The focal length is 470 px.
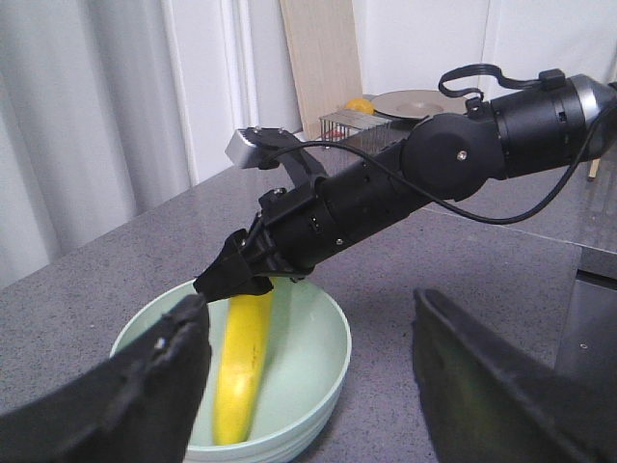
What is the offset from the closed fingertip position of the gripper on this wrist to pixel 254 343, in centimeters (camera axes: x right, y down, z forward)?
(-4.7, 7.9, 29.0)

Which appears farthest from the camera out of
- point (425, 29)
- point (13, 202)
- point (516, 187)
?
point (425, 29)

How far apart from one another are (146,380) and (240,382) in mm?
333

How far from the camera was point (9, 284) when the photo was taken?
630 mm

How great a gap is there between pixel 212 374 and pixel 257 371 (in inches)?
1.97

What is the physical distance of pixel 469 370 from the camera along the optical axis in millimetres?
82

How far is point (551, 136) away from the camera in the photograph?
29.1 cm

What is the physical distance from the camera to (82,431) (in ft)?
0.189

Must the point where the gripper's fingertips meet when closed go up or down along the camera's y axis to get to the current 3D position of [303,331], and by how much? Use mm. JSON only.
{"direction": "down", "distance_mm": 82}

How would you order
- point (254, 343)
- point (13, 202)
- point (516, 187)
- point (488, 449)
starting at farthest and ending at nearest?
point (516, 187)
point (13, 202)
point (254, 343)
point (488, 449)

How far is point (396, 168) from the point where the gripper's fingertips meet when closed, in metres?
0.230

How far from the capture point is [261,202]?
0.386 metres

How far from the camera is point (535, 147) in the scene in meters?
0.295

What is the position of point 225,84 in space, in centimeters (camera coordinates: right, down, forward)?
(-15.0, -22.8, 85.2)

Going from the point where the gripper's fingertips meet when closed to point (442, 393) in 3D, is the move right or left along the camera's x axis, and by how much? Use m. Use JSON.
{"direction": "right", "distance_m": 0.027}

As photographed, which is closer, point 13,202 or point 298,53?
point 13,202

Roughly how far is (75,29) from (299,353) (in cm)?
50.8

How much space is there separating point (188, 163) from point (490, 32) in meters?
0.729

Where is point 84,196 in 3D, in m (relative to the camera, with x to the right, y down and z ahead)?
(-0.333, -0.024, 0.709)

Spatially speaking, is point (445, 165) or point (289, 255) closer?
point (445, 165)

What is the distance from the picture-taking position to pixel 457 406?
0.288ft

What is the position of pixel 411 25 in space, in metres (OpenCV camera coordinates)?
(0.242, -0.442, 1.133)

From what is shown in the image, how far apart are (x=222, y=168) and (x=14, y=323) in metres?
0.447

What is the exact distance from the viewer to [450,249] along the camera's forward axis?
0.672 m

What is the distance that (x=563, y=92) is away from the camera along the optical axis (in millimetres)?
292

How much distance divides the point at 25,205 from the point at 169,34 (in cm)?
32.9
